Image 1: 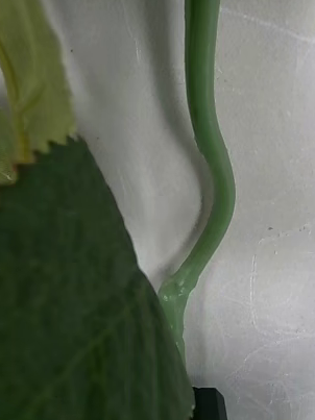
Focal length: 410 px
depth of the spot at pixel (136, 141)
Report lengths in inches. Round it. I'd estimate 3in.
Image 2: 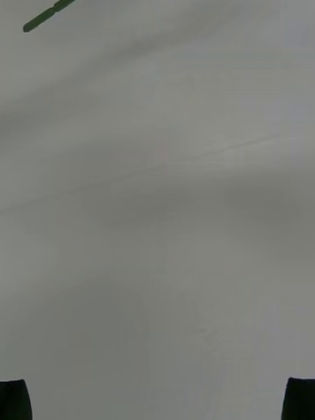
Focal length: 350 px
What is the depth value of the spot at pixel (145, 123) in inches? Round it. That's 16in.
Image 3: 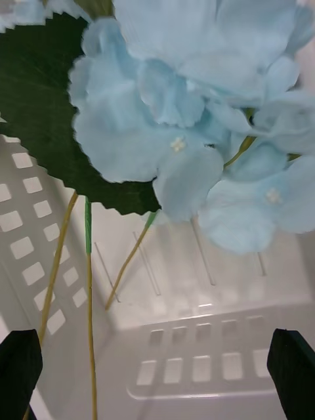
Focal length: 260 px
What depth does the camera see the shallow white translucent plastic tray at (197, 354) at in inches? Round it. 9in.
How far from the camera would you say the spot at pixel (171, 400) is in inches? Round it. Looks like 8in.
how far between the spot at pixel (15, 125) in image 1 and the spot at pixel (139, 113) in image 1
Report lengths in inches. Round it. About 1in.
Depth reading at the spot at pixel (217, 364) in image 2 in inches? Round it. I'd estimate 12in.
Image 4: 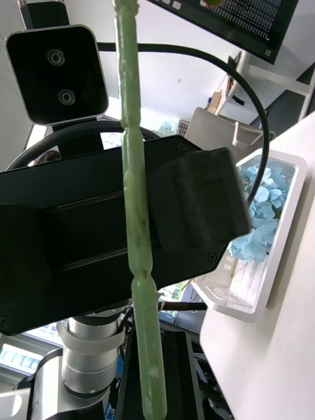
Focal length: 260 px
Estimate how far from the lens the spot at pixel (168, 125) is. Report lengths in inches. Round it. The camera is 178in from the spot at pixel (168, 125).
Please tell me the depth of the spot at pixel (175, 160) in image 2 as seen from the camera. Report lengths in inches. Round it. About 15in from the camera.
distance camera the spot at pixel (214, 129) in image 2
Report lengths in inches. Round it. That's 16in.
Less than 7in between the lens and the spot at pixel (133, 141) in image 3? Yes
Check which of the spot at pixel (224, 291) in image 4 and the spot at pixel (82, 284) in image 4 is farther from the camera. The farther one is the spot at pixel (224, 291) in image 4.
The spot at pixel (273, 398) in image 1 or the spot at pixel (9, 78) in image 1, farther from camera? The spot at pixel (273, 398) in image 1 is farther.
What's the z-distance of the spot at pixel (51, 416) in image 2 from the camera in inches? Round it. About 12in.
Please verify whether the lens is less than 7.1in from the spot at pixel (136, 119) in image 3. Yes
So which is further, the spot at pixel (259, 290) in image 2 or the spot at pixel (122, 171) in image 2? The spot at pixel (122, 171) in image 2 is deeper.
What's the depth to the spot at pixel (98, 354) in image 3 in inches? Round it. It's 11in away.
